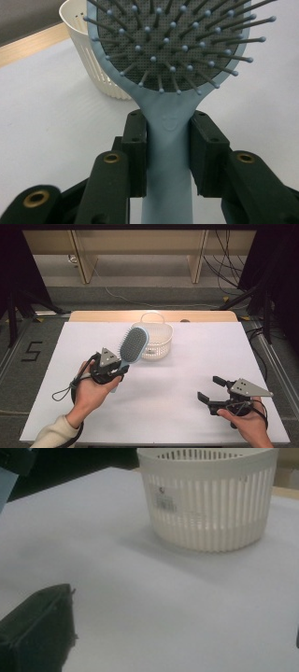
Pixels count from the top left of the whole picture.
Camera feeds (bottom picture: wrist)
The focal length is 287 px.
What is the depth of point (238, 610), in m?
0.245
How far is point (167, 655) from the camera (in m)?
0.214
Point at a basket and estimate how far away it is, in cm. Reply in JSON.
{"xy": [210, 486], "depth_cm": 27.7}
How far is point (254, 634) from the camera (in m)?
0.223
